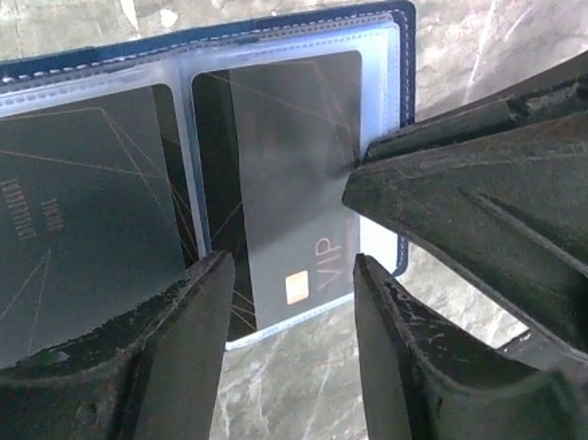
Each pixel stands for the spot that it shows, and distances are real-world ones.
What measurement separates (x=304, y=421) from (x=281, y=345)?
0.151ft

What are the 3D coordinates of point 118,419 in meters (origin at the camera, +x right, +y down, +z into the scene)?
(-0.021, 0.024, 0.065)

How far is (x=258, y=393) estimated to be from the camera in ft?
0.657

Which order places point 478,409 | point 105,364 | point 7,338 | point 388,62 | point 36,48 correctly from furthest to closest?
point 388,62 > point 7,338 > point 36,48 > point 105,364 > point 478,409

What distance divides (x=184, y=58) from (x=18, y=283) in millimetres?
71

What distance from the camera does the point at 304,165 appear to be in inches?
6.39

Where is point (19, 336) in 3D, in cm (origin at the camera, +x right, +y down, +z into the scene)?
(-7.2, 3.0, 14.1)

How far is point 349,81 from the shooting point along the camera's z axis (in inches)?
6.20

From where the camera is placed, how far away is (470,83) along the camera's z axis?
0.642ft

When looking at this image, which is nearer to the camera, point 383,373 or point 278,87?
point 383,373

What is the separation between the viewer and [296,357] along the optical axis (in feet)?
0.668

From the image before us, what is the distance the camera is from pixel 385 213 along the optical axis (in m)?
0.151

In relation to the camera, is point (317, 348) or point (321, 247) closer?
point (321, 247)

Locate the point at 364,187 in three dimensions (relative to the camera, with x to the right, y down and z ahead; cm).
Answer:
(2.0, -0.9, 15.0)

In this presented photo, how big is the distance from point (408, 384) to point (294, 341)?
0.138 meters

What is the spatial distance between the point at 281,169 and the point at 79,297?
6.7 centimetres

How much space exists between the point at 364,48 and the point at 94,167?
0.085m

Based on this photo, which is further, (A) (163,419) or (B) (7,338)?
(B) (7,338)

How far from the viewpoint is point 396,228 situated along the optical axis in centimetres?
15.2

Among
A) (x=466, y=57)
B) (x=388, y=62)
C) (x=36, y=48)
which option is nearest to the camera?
(x=36, y=48)

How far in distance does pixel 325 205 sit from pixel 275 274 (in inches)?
1.09

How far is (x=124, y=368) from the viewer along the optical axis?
72 mm

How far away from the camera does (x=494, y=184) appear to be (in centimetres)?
12.8
